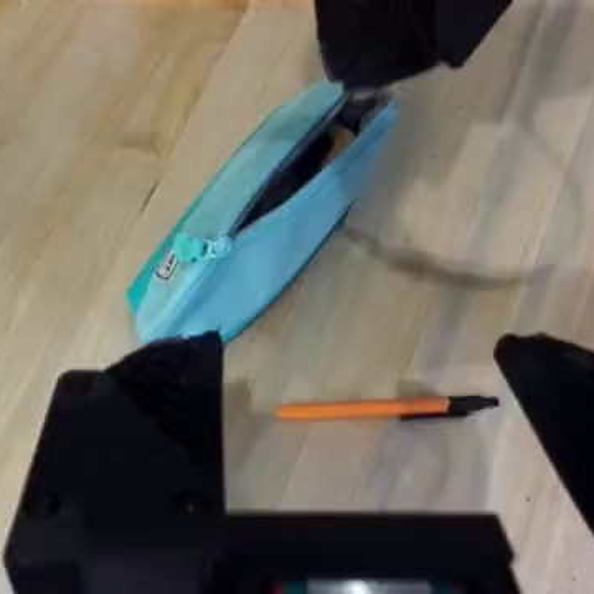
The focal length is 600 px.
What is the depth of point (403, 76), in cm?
27.4
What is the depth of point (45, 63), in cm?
51.2
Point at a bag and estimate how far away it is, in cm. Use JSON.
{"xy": [259, 220], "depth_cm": 35.7}
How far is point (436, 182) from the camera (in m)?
0.451
